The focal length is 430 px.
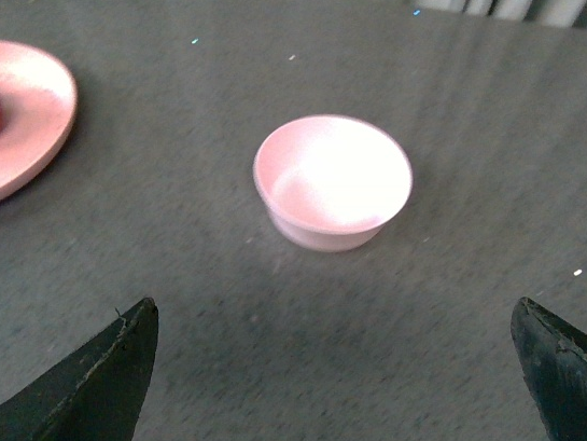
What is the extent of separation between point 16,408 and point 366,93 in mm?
445

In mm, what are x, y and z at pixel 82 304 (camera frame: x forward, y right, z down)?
(298, -146, 58)

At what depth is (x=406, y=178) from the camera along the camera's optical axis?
12.95 inches

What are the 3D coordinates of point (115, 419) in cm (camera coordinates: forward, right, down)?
(8.2, -3.4, 3.8)

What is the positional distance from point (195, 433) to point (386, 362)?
0.424 feet

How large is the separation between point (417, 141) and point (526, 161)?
4.24 inches

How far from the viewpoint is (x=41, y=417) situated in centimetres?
6.4

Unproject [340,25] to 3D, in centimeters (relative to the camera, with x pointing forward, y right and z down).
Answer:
(54.0, 6.0, -24.9)

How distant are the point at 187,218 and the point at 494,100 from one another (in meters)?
0.356

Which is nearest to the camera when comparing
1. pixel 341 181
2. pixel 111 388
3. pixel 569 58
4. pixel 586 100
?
pixel 111 388

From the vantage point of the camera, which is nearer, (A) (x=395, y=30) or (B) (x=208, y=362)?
(B) (x=208, y=362)

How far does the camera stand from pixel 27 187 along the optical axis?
1.164 ft

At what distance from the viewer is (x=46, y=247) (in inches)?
12.73

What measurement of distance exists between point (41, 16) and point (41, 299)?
38.5 centimetres

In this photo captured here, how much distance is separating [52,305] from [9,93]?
0.245m

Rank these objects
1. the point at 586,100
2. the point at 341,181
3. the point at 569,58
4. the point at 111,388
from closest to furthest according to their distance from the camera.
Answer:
the point at 111,388, the point at 341,181, the point at 586,100, the point at 569,58

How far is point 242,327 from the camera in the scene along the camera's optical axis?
0.297 metres

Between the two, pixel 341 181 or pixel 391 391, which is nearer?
pixel 391 391

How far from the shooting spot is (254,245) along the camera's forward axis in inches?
13.25

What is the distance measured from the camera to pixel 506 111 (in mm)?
459

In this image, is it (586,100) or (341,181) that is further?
(586,100)

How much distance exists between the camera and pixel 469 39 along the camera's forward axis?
54.2 cm

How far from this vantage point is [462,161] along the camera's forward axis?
1.337 ft
